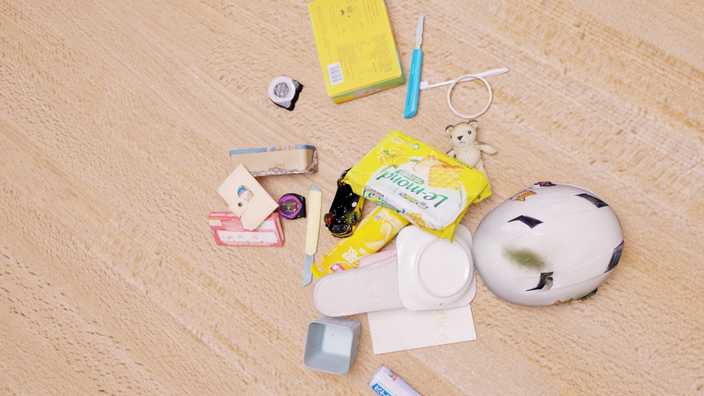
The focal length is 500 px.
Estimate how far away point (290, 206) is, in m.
1.044
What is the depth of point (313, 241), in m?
1.051
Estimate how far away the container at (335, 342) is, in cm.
98.9
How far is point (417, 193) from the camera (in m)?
0.918
